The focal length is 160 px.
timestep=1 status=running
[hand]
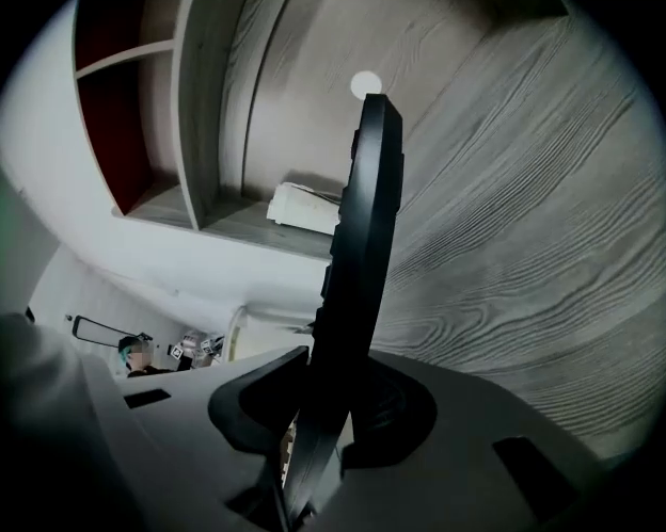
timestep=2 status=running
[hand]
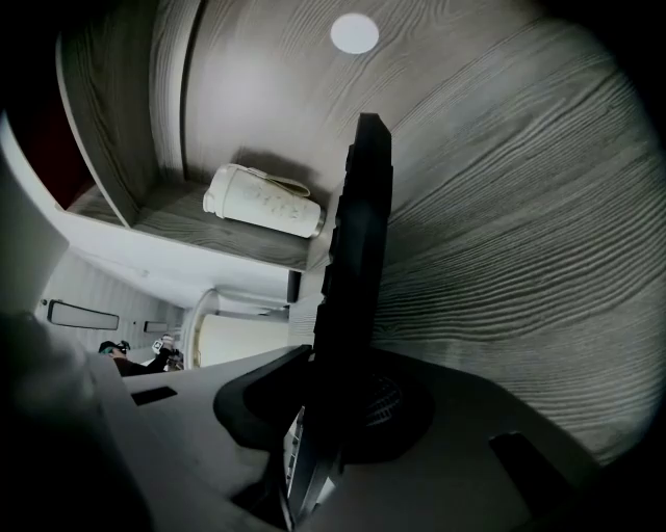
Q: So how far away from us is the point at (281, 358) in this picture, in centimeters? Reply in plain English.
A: Its depth is about 7.7 centimetres.
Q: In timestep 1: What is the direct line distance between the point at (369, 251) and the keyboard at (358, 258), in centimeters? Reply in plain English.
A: Straight line: 0.6 centimetres.
